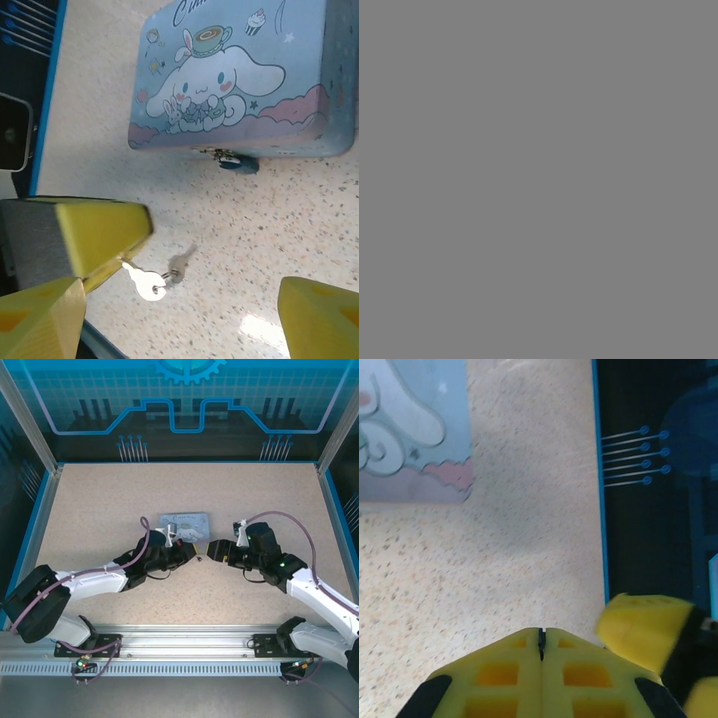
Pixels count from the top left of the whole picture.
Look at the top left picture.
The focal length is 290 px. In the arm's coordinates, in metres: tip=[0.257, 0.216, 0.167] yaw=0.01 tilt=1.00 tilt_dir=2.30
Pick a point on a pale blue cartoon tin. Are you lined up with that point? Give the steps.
Pale blue cartoon tin: pixel (235, 75)
Spot straight below the gripper: (346, 267)
Gap right in the image ~ -0.027 m
Gap up in the image ~ 0.125 m
Image right, in the arm's axes = (cos(yaw), sin(yaw)) = (cos(0.01), sin(0.01)) = (1.000, 0.010)
Image up, in the arm's axes = (-sin(yaw), cos(yaw)) = (-0.010, 1.000)
Move = gap right * image right + gap up * image up = -0.027 * (1.000, 0.010) + 0.125 * (-0.010, 1.000) = (-0.028, 0.125) m
New position = tip + move = (0.257, 0.216) + (-0.028, 0.125) = (0.229, 0.341) m
Length of the move = sqrt((-0.028)**2 + 0.125**2) = 0.128 m
Lined up (within 0.02 m)? 0.128 >= 0.02, so no
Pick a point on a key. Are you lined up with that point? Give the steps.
Key: pixel (147, 284)
Spot straight below the gripper: (346, 267)
Gap right in the image ~ -0.046 m
Gap up in the image ~ -0.003 m
Image right, in the arm's axes = (cos(yaw), sin(yaw)) = (cos(0.01), sin(0.01)) = (1.000, 0.010)
Image up, in the arm's axes = (-sin(yaw), cos(yaw)) = (-0.010, 1.000)
Move = gap right * image right + gap up * image up = -0.046 * (1.000, 0.010) + (-0.003) * (-0.010, 1.000) = (-0.046, -0.003) m
New position = tip + move = (0.257, 0.216) + (-0.046, -0.003) = (0.211, 0.213) m
Length of the move = sqrt((-0.046)**2 + (-0.003)**2) = 0.046 m
Lined up (within 0.02 m)? 0.046 >= 0.02, so no
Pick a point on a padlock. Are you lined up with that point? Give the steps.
Padlock: pixel (239, 161)
Spot straight below the gripper: (346, 267)
Gap right in the image ~ -0.059 m
Gap up in the image ~ 0.083 m
Image right, in the arm's axes = (cos(yaw), sin(yaw)) = (cos(0.01), sin(0.01)) = (1.000, 0.010)
Image up, in the arm's axes = (-sin(yaw), cos(yaw)) = (-0.010, 1.000)
Move = gap right * image right + gap up * image up = -0.059 * (1.000, 0.010) + 0.083 * (-0.010, 1.000) = (-0.060, 0.082) m
New position = tip + move = (0.257, 0.216) + (-0.060, 0.082) = (0.197, 0.298) m
Length of the move = sqrt((-0.060)**2 + 0.082**2) = 0.102 m
Lined up (within 0.02 m)? 0.102 >= 0.02, so no
